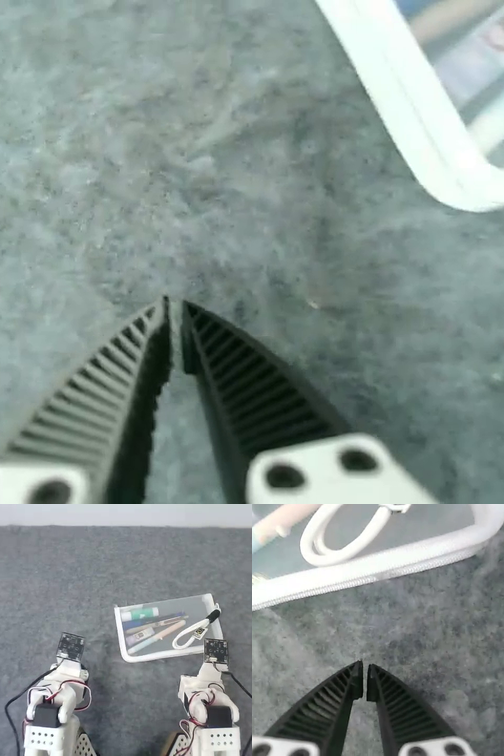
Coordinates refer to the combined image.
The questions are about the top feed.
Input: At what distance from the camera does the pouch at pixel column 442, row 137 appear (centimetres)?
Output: 15.2 cm
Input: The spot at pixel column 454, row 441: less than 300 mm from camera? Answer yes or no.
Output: yes
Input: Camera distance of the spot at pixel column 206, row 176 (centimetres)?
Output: 17.3 cm
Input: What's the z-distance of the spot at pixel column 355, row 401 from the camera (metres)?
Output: 0.154 m
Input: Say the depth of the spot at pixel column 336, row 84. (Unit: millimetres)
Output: 178 mm
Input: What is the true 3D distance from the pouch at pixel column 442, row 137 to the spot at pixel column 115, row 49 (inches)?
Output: 5.0 in
